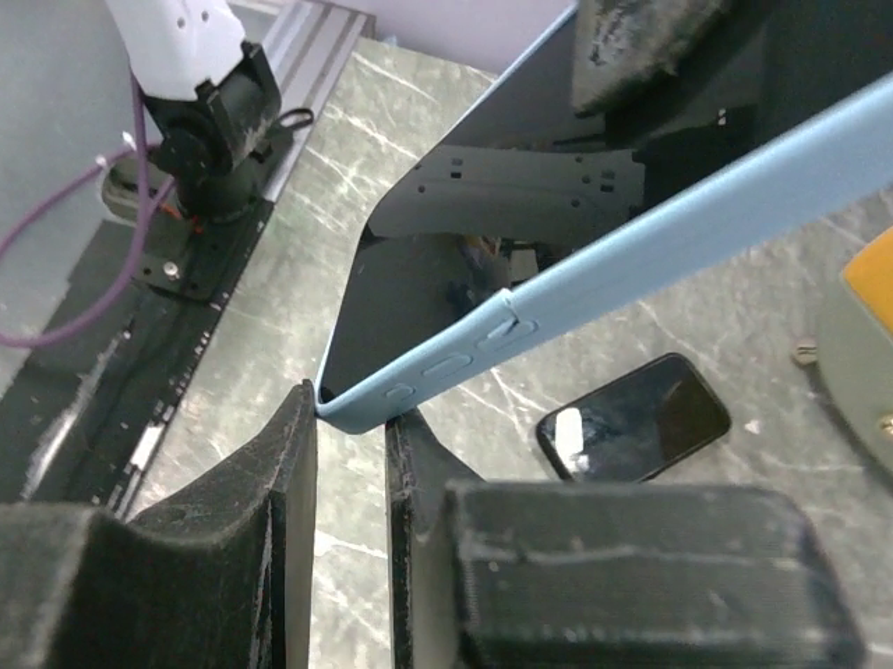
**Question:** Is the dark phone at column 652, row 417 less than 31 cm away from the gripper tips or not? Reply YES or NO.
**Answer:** NO

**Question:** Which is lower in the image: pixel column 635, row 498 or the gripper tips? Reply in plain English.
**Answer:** In the image, pixel column 635, row 498 appears lower than the gripper tips.

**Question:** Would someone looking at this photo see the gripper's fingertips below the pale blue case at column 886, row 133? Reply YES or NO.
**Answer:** YES.

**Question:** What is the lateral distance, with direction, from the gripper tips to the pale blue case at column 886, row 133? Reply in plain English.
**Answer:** It comes to 5.5 cm right.

